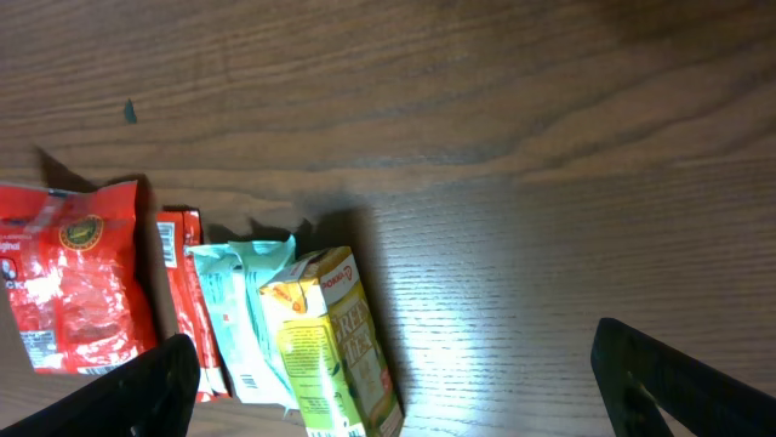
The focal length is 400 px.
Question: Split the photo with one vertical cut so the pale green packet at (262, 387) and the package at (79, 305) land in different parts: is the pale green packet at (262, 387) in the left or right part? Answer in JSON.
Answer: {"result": "right"}

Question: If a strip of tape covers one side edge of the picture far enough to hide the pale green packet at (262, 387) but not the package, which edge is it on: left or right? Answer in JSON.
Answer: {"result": "right"}

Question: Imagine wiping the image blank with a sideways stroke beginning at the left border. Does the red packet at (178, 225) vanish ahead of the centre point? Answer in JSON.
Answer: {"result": "yes"}

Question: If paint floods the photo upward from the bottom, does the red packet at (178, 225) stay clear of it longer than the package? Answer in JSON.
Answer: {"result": "yes"}

